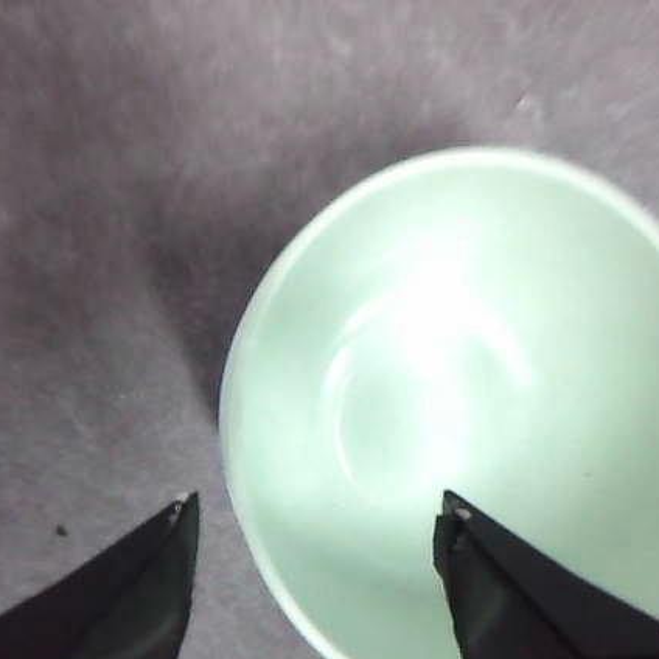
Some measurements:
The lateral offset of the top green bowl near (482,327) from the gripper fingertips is 2.3 inches right.
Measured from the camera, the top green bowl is 9.9 inches away.
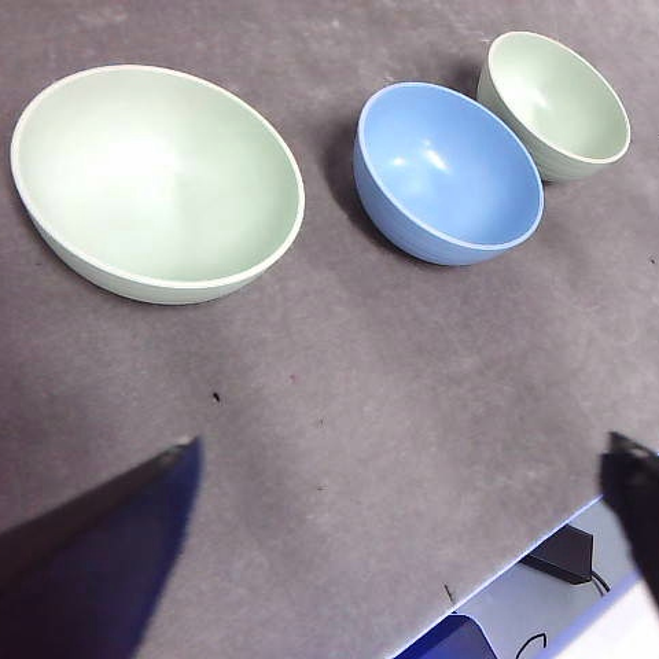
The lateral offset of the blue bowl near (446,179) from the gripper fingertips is 1.3 inches right.
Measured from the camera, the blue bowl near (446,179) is 18.4 inches away.
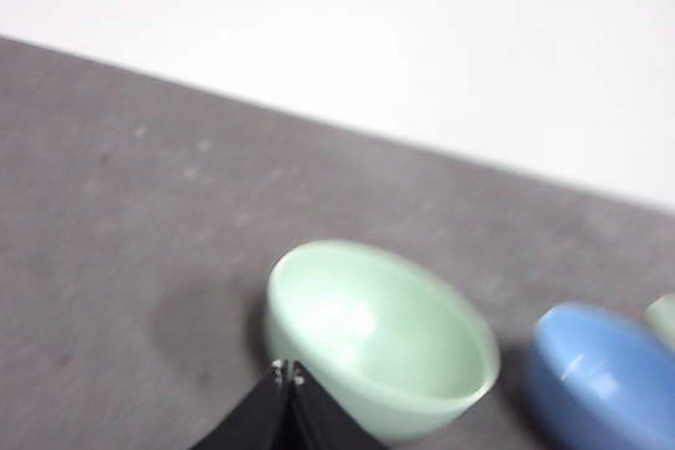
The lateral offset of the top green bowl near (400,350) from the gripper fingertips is 3.0 inches right.
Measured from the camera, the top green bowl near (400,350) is 14.8 inches away.
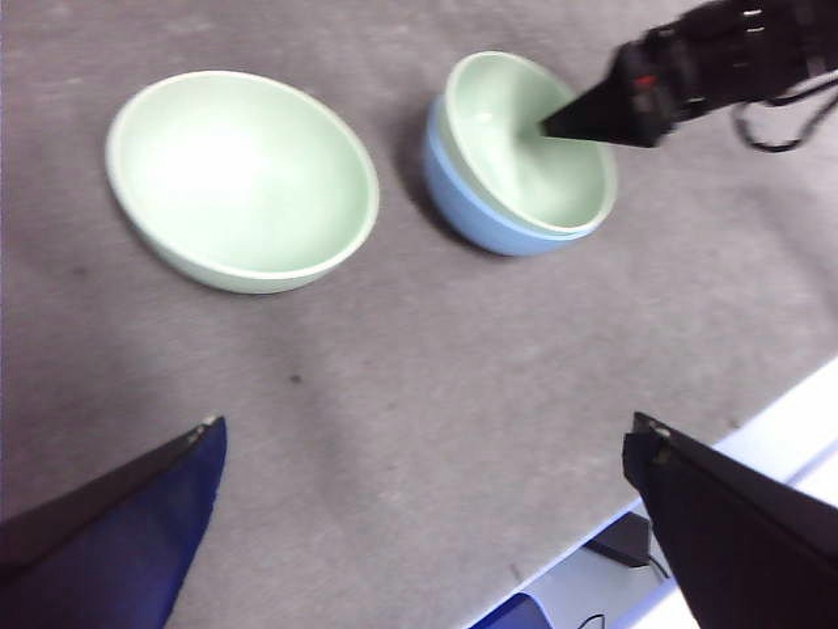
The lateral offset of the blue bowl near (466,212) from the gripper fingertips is 1.0 inches right.
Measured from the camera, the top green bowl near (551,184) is 17.9 inches away.
